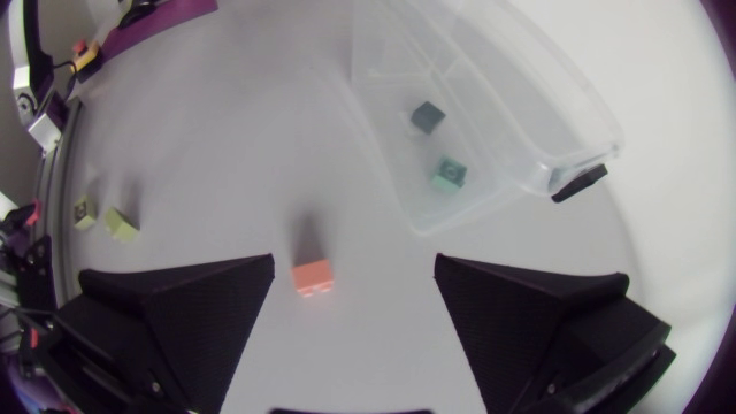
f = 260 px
What depth does the camera see the surface at (399, 68) at? Roughly 0.366 m
Distance of the surface at (152, 152) from the lens? Roughly 0.252 m
Which one's nearer, the surface at (327, 69) or the surface at (332, 328)? The surface at (332, 328)
Is it the surface at (197, 120) or the surface at (301, 37) that's farther from the camera? The surface at (301, 37)
Depth of the surface at (407, 96) from the viewer? Roughly 0.346 m
How far is the surface at (327, 69) located from the surface at (399, 68)? Roughly 0.111 m
From the surface at (197, 120), how far is the surface at (301, 37)? Roughly 0.228 m
Can you measure the surface at (152, 152) to the surface at (407, 96)? Roughly 0.352 m
